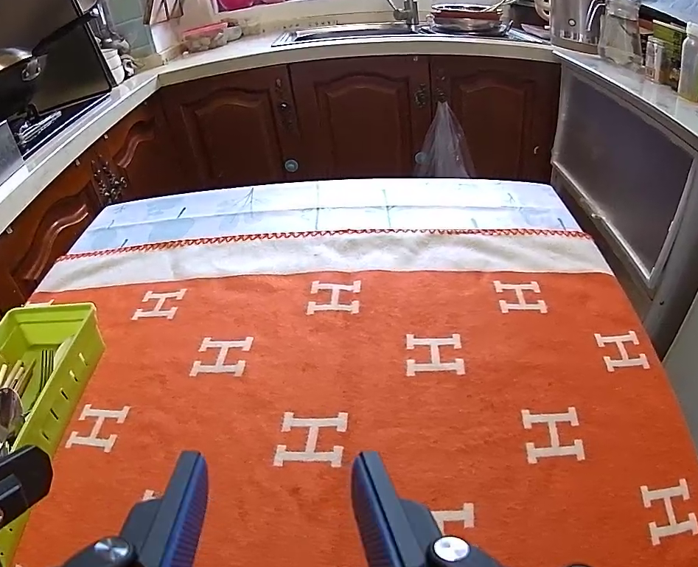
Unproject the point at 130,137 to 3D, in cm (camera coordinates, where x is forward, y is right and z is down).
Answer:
(90.8, -48.2, -35.0)

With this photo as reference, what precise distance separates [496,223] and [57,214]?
670mm

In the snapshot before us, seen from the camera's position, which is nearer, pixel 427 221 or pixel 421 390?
pixel 421 390

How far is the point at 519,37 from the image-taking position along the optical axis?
1.134 m

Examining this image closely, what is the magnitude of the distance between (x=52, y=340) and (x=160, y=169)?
2.628 ft

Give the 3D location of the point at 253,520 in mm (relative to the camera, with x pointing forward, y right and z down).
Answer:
(245, -56, 145)

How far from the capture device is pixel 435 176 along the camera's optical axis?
120.6 centimetres

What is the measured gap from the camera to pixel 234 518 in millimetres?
246

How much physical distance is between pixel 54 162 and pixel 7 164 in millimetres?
80

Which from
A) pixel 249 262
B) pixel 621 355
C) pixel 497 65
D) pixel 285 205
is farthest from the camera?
pixel 497 65

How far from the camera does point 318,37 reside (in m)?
1.178

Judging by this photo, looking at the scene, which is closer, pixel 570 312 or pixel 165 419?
pixel 165 419

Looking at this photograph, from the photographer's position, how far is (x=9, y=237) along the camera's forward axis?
511 mm

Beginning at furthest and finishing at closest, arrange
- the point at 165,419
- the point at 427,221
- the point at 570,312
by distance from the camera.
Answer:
the point at 427,221, the point at 570,312, the point at 165,419

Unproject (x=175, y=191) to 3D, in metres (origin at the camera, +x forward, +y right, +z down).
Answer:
(1.143, -0.460, -0.260)

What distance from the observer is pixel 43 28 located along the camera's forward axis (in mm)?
800

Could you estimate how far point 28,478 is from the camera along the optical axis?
104 millimetres

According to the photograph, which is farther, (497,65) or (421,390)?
(497,65)

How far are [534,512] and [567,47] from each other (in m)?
1.265

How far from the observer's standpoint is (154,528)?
78 millimetres

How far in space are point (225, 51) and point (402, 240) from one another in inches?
40.62

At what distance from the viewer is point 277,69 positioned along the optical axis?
1.060 meters

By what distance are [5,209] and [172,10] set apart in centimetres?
103.7
